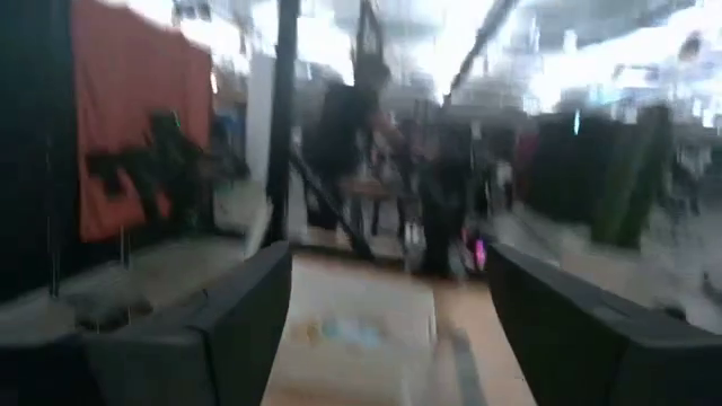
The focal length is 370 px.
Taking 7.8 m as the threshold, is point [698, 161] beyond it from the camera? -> No.
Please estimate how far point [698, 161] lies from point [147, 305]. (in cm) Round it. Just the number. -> 565
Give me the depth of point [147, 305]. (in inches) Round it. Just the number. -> 19
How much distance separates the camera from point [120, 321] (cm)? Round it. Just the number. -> 41
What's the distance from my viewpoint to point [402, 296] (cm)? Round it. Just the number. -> 49
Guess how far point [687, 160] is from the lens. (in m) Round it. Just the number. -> 4.31
